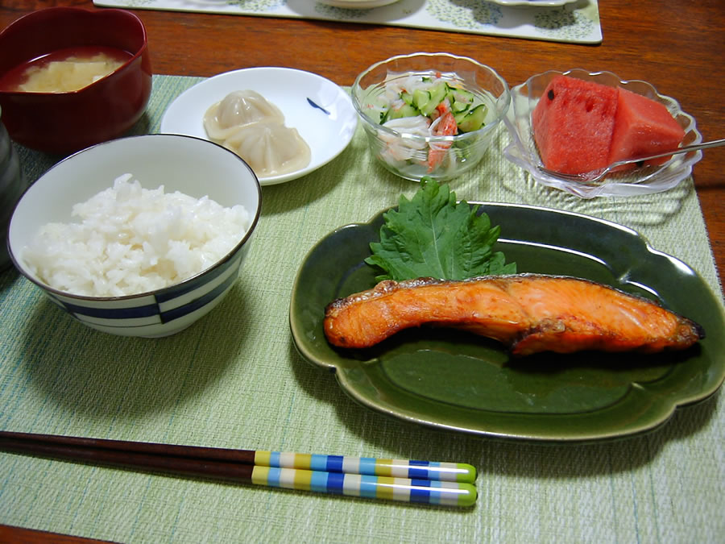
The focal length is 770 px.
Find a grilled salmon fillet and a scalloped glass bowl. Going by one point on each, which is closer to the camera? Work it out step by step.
Grilled salmon fillet: pixel (514, 316), depth ~ 35.3 cm
Scalloped glass bowl: pixel (611, 181), depth ~ 44.5 cm
Compare the depths: 35.3 < 44.5
Answer: grilled salmon fillet
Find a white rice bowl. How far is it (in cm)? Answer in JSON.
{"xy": [138, 233], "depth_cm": 35.7}
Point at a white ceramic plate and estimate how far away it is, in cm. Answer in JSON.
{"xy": [288, 96], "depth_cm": 51.0}
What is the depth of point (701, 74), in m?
0.538
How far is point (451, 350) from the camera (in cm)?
36.5
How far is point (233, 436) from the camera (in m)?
0.350
